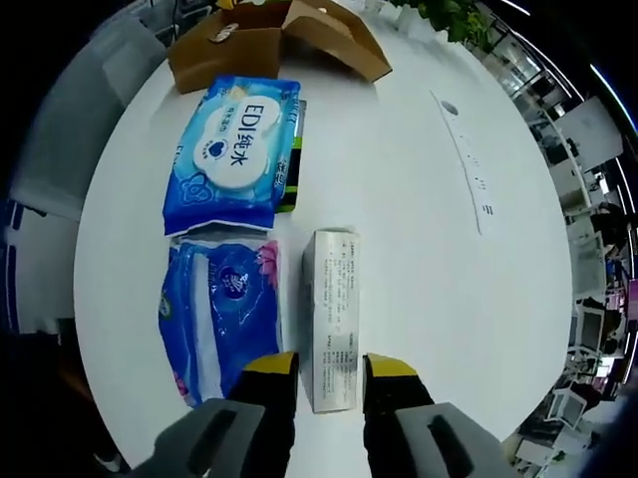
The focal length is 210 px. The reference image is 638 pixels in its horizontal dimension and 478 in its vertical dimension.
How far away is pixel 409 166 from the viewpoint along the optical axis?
223 mm

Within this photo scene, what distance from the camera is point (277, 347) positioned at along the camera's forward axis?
127mm

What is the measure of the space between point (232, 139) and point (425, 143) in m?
0.24

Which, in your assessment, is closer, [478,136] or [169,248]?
[169,248]

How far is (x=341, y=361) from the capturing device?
4.50 inches

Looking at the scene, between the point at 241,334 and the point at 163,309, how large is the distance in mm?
59

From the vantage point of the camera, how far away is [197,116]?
0.484ft

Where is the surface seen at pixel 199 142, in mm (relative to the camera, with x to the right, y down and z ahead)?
(-117, -103, 144)

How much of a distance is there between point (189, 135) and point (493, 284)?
1.321 feet

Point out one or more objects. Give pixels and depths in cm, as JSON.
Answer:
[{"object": "blue soft pack", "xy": [217, 314], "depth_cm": 10.6}, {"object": "white carton", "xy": [332, 319], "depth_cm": 11.7}]

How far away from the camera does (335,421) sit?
0.16 m

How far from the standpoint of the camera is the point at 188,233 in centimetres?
13.8

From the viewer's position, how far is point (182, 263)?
0.11 m

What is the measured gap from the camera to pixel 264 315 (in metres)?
0.12

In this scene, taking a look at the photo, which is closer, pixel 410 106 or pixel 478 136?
pixel 410 106

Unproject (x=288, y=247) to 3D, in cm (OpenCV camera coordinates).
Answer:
(-3.5, -0.7, 18.1)

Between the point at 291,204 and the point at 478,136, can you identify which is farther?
the point at 478,136

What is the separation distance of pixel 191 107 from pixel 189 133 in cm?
10.1
